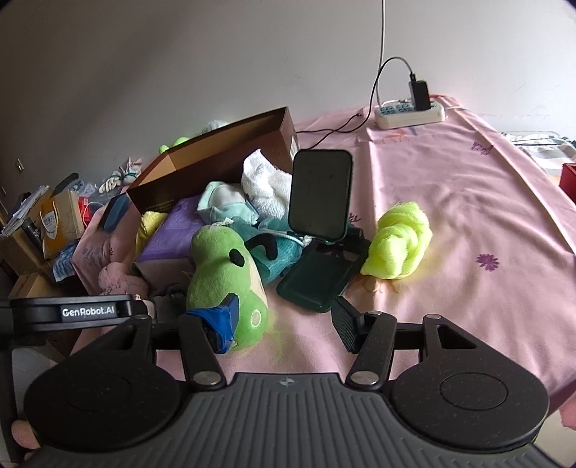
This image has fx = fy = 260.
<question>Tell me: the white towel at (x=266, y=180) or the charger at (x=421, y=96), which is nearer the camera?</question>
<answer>The white towel</answer>
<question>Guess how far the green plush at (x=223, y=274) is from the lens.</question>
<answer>Roughly 219 millimeters</answer>
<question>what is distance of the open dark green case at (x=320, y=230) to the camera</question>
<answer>Roughly 254 millimeters</answer>
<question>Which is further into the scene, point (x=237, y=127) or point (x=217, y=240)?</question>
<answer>Point (x=237, y=127)</answer>
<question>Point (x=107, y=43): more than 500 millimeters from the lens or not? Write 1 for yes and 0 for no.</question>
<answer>1</answer>
